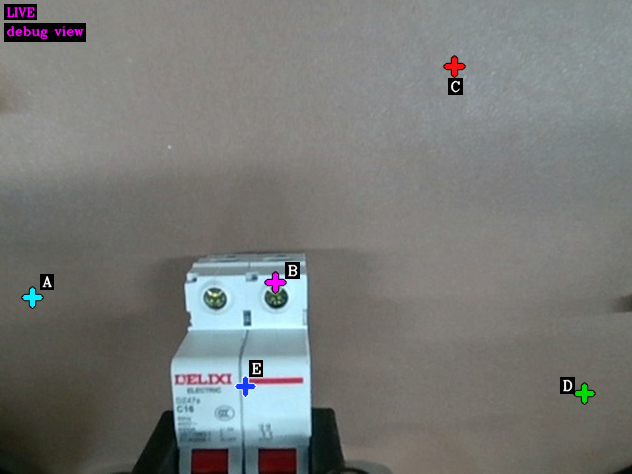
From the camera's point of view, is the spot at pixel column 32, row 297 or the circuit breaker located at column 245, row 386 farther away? spot at pixel column 32, row 297
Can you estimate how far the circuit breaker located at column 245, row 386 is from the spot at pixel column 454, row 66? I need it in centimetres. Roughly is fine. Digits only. 13
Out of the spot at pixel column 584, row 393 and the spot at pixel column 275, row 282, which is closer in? spot at pixel column 275, row 282
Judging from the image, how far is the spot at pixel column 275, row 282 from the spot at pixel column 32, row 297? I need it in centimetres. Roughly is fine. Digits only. 10
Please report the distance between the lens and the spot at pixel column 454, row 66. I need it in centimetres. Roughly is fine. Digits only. 19
